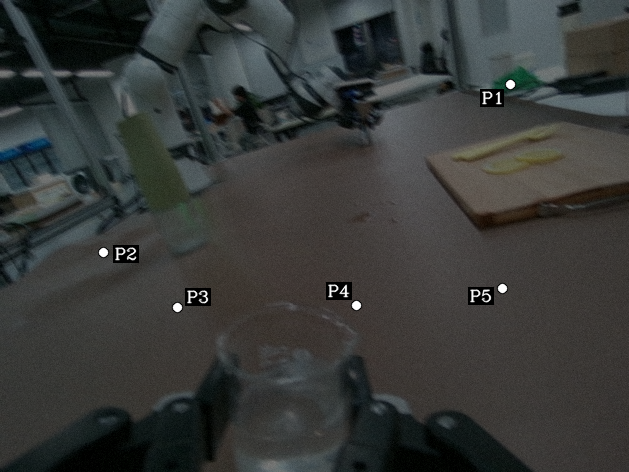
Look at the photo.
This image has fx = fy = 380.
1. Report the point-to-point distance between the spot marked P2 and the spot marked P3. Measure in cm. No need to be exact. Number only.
46
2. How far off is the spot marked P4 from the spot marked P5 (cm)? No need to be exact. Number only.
12
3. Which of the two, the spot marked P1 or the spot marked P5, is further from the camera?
spot marked P1
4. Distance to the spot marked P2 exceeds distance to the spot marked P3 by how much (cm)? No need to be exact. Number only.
36
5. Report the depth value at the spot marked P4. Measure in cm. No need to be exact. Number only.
35
